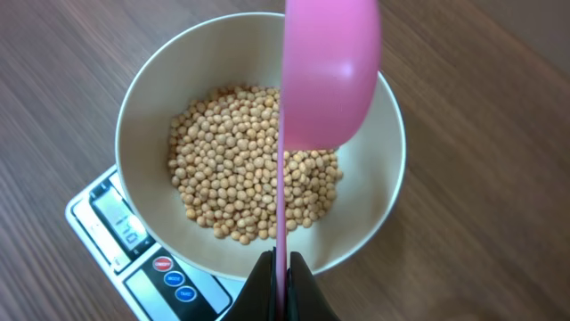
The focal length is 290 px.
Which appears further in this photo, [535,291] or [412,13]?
[412,13]

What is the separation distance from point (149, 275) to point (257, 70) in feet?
0.58

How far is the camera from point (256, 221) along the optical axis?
0.670 feet

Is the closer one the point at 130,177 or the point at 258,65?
the point at 130,177

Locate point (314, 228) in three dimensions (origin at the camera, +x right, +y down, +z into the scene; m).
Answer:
(0.023, 0.049, 0.206)

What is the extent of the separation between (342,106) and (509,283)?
0.27 meters

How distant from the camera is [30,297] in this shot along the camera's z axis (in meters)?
0.22

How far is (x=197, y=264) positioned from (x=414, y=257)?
0.20 meters

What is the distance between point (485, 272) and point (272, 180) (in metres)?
0.21

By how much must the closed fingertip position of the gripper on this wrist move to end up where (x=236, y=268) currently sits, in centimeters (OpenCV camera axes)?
(-2.4, 2.4, 6.1)

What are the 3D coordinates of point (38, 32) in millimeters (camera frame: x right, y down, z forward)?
(-249, -130, 292)

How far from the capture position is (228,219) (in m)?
0.20

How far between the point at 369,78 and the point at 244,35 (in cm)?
13.4

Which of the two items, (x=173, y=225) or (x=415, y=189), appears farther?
(x=415, y=189)

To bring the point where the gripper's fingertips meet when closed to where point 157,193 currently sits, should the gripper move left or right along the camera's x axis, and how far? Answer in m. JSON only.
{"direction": "left", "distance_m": 0.077}

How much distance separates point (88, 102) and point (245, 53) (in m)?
0.17

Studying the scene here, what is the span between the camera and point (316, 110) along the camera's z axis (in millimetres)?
98

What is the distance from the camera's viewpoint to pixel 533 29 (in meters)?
0.35

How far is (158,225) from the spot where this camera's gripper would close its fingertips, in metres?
0.09

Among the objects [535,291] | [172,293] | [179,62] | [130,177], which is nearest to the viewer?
[130,177]

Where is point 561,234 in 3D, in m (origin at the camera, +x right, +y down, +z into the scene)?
(0.265, 0.070, 0.272)

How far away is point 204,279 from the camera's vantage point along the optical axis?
0.21 metres

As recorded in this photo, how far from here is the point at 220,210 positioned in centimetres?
20.3

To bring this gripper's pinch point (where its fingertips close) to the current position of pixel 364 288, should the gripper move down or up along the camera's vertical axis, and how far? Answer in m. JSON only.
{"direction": "down", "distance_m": 0.074}

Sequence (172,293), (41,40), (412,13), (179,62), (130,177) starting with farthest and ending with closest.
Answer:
1. (412,13)
2. (41,40)
3. (172,293)
4. (179,62)
5. (130,177)

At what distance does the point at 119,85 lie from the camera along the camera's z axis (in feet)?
0.92

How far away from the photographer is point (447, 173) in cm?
28.2
